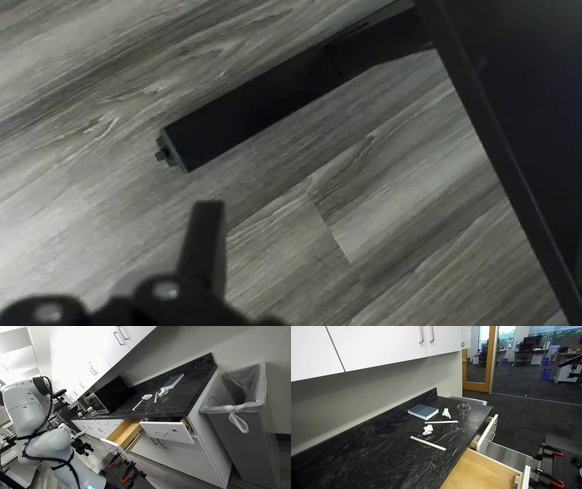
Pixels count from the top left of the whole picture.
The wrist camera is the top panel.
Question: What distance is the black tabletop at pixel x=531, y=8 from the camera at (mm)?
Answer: 263

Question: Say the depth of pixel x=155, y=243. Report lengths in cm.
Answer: 95.8

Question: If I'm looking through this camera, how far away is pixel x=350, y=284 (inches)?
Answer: 42.1

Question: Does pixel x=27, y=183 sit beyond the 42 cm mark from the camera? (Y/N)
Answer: Y

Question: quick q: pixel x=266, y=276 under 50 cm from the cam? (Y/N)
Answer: N

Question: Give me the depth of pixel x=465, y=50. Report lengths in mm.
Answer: 254

